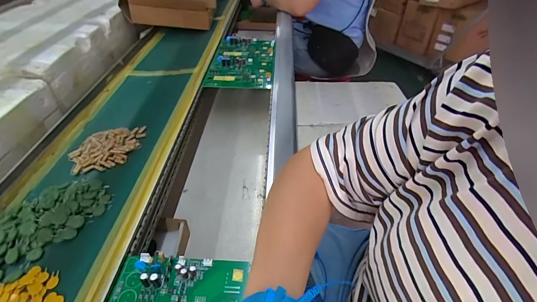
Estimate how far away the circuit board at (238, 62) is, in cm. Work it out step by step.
Endpoints: (207, 71), (273, 71)
Real span ~ 16.9 cm
Span in pixels = 273 - 207 = 66 px
Focal length ~ 300 px
Distance from the camera = focal length * real span / span in pixels = 300 * 16.9 / 66 = 76.8 cm
